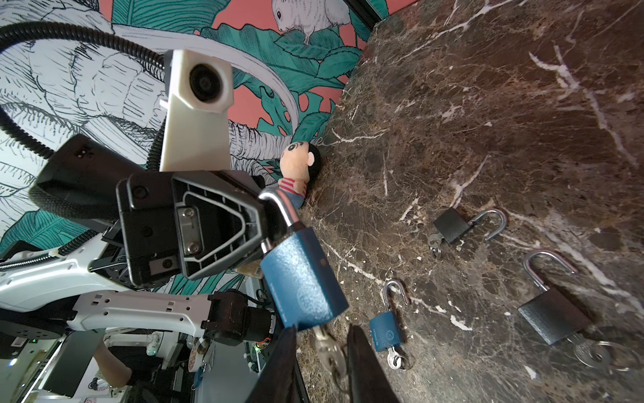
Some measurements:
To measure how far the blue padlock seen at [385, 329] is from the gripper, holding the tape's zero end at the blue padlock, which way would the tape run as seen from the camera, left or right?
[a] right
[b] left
[b]
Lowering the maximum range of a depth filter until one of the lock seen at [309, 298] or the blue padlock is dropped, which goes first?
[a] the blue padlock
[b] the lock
[a]
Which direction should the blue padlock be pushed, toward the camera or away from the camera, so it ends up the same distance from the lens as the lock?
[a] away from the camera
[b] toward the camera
[b]
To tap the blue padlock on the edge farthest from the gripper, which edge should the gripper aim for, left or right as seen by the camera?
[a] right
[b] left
[a]
